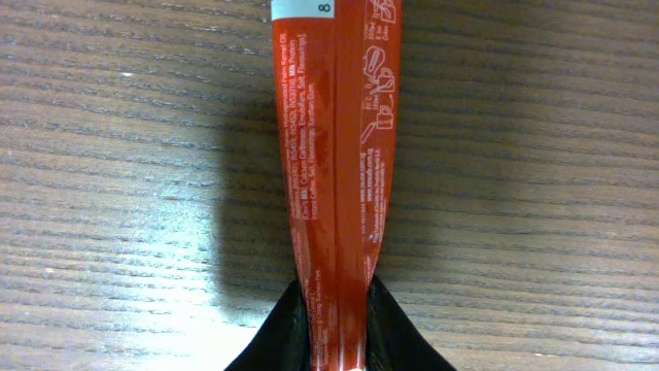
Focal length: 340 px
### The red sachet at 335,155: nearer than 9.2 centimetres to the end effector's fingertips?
yep

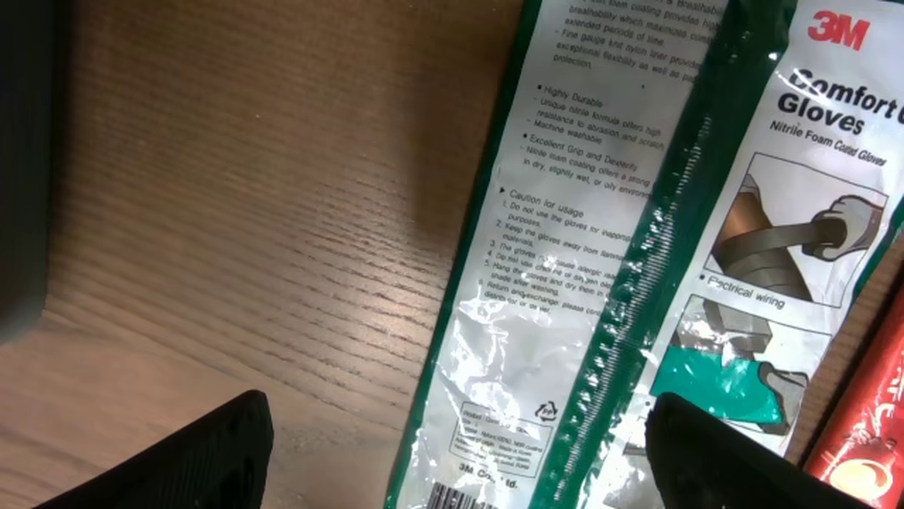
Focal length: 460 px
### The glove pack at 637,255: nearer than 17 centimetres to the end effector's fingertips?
yep

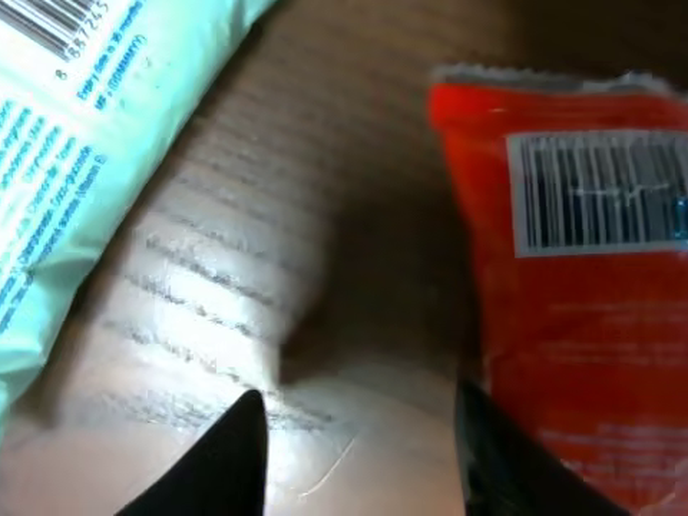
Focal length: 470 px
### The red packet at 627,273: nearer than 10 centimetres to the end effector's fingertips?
yep

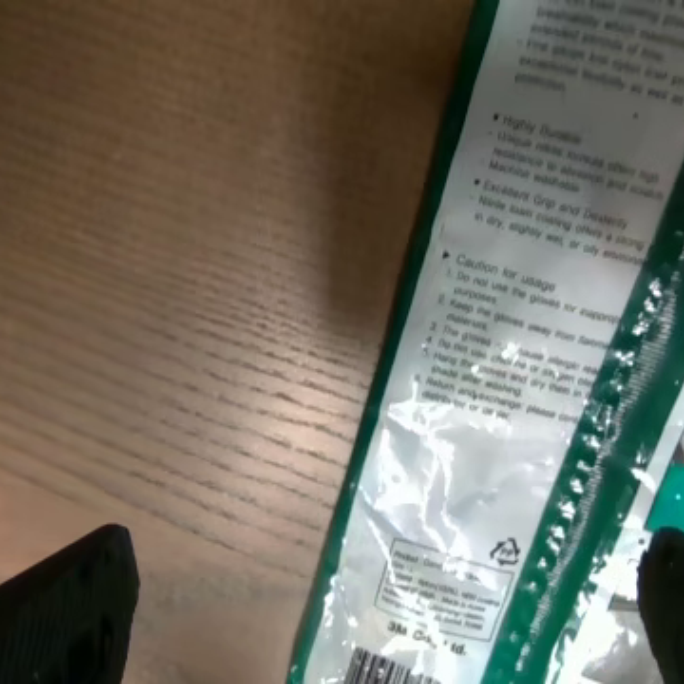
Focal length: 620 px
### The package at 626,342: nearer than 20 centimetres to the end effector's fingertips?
yep

